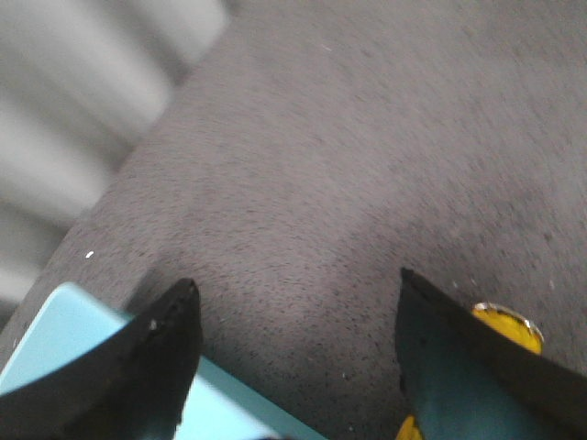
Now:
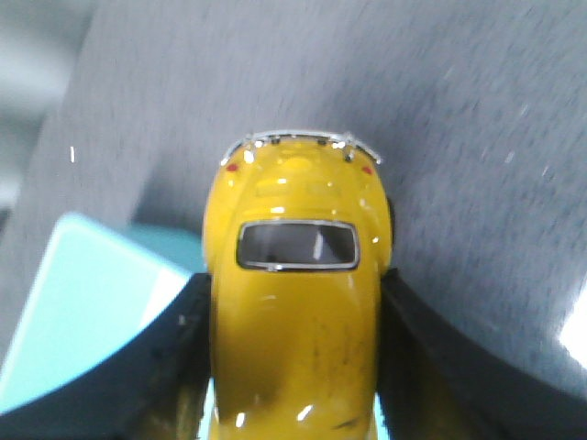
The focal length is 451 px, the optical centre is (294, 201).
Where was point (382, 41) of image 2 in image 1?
[332, 192]
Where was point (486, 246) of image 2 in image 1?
hidden
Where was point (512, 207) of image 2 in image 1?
hidden
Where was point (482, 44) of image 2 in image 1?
[406, 196]
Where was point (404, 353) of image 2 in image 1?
on the gripper
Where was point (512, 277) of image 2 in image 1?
hidden
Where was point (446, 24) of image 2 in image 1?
[379, 181]
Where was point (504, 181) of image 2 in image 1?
hidden
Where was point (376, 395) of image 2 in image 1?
on the gripper
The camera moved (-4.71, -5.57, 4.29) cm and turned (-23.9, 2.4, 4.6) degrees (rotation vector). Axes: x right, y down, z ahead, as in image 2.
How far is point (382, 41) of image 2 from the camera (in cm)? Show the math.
Same point in image 1: (332, 192)
Lens distortion: small
Without the rotation = (332, 192) rotated by (23.9, -2.4, -4.6) degrees = (307, -12)
Parallax in x = 307 - 382 = -75 px
Pixels from centre = 307 - 294 = 13 px
Depth = (focal length * move right - pixels from centre * move ahead) / parallax = (451 * (-4.71) - 13 * 4.29) / (-75) = (-2124.21 - 55.77) / (-75) = -2179.98 / (-75) = 29.1 cm
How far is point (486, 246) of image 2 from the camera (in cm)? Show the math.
Same point in image 1: hidden, so can't triangulate
Estimated depth: about 26.1 cm
